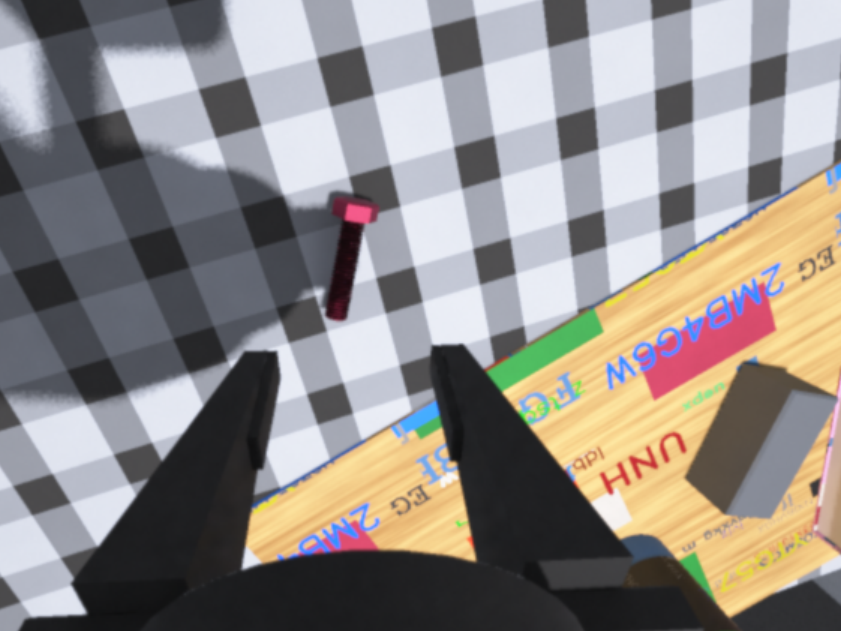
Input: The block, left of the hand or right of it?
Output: right
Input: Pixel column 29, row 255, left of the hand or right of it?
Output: left
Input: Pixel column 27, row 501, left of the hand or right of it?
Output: left
